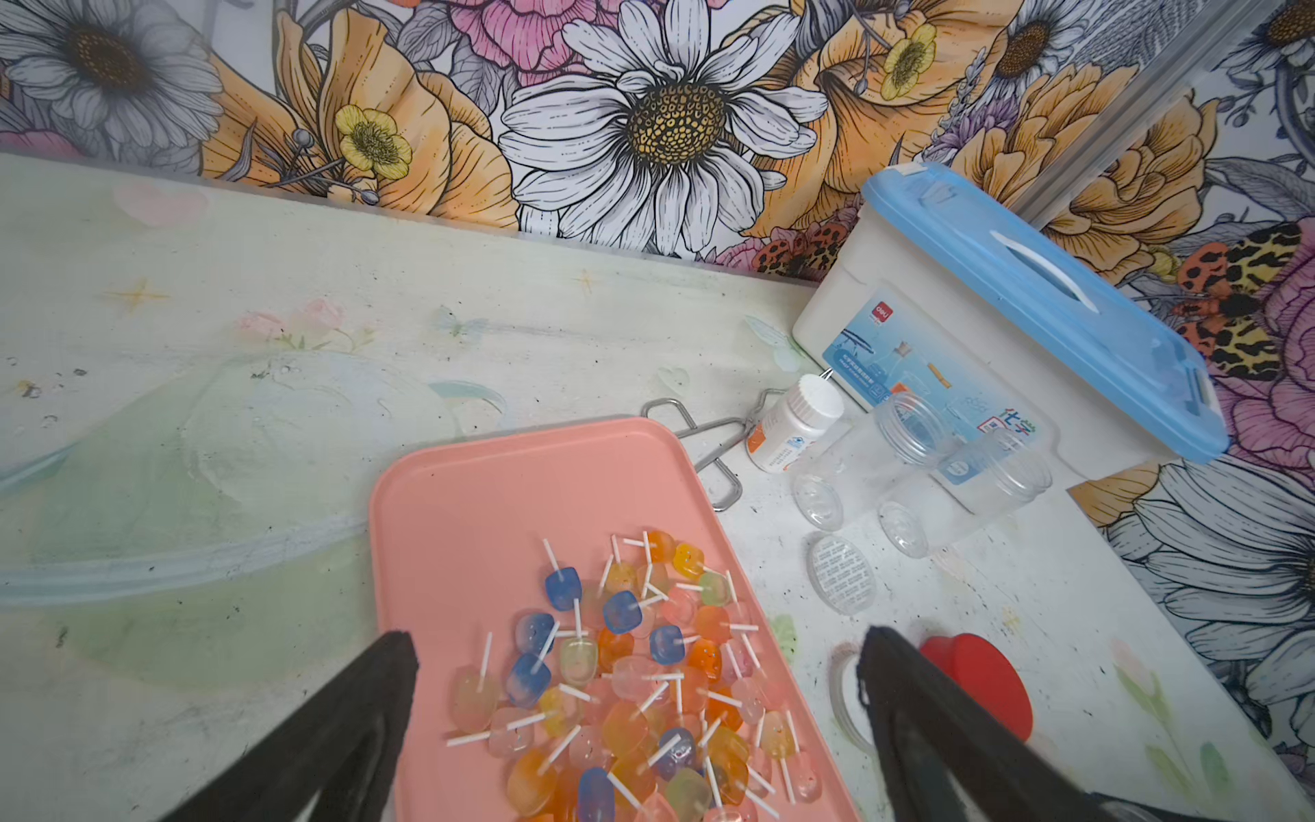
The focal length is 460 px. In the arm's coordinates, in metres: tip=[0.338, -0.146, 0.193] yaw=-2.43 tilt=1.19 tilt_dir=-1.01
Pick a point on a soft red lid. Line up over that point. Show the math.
Soft red lid: at (970, 660)
Going straight down, the gripper lands at: (512, 747)
Gap right in the picture ≈ 0.309 m
Gap up in the picture ≈ 0.054 m
Picture right, in the arm's axes = (cos(yaw), sin(yaw)) = (cos(-2.43), sin(-2.43)) = (-0.757, -0.653)
Picture up, in the arm's axes = (-sin(yaw), cos(yaw)) = (0.653, -0.757)
Move = gap right × picture right + gap up × picture up = 0.309 × (-0.757, -0.653) + 0.054 × (0.653, -0.757) = (-0.199, -0.243) m
Target = tip + move = (0.338, -0.146) + (-0.199, -0.243) = (0.139, -0.389) m
Length of the move = √((-0.199)² + (-0.243)²) = 0.314 m
Already lined up (within 0.02 m)? 0.314 ≥ 0.02, so no
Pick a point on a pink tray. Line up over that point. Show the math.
Pink tray: at (468, 503)
Going straight down, the gripper lands at: (512, 747)
Gap right in the picture ≈ -0.050 m
Gap up in the picture ≈ 0.118 m
Picture right, in the arm's axes = (cos(yaw), sin(yaw)) = (cos(-2.43), sin(-2.43)) = (-0.757, -0.653)
Picture up, in the arm's axes = (-sin(yaw), cos(yaw)) = (0.653, -0.757)
Move = gap right × picture right + gap up × picture up = -0.050 × (-0.757, -0.653) + 0.118 × (0.653, -0.757) = (0.115, -0.057) m
Target = tip + move = (0.338, -0.146) + (0.115, -0.057) = (0.453, -0.203) m
Length of the move = √(0.115² + (-0.057)²) = 0.128 m
Already lined up (within 0.02 m)? 0.128 ≥ 0.02, so no
